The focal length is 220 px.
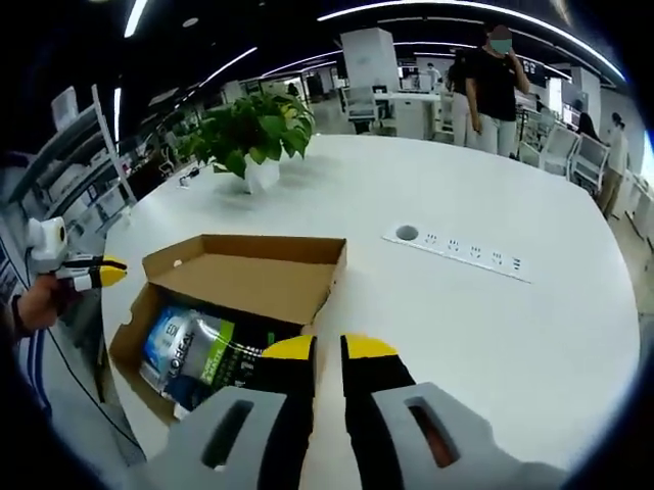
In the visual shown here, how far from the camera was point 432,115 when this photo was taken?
8.083 ft

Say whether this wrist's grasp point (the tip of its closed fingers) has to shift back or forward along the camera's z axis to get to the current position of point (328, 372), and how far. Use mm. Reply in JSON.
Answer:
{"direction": "forward", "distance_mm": 89}

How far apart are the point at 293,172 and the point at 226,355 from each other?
601 millimetres

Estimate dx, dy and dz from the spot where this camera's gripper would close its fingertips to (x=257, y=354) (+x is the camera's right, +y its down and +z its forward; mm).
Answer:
(-78, 51, 46)

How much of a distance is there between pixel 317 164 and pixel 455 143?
2.16 m

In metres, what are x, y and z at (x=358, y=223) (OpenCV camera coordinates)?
(0.058, -0.035, 0.411)

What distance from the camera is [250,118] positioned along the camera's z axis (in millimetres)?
439

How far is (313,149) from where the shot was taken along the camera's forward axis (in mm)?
824

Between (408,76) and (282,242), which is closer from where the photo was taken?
(282,242)

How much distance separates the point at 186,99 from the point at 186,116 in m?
0.53

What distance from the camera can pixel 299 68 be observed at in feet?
14.57

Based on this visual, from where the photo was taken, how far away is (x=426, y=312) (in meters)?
0.25

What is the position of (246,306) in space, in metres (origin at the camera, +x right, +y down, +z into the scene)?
(-0.083, 0.068, 0.203)

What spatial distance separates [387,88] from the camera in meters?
4.00

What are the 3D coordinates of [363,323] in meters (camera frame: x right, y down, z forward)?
(0.045, 0.105, 0.258)

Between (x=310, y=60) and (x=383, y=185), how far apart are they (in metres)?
6.05

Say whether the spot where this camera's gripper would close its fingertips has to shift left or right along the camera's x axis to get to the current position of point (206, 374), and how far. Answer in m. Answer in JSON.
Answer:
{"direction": "left", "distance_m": 0.132}

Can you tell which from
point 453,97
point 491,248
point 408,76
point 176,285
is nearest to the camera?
point 176,285

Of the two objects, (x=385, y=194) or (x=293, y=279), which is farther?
(x=385, y=194)

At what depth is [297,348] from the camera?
0.09m

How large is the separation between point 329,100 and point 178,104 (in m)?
4.18

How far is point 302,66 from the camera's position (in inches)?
173.02

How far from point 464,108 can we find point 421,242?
230.3 centimetres

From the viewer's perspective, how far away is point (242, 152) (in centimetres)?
46.1

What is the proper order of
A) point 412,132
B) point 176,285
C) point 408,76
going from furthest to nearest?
point 408,76, point 412,132, point 176,285

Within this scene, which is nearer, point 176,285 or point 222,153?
point 176,285

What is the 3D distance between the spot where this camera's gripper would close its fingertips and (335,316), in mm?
152
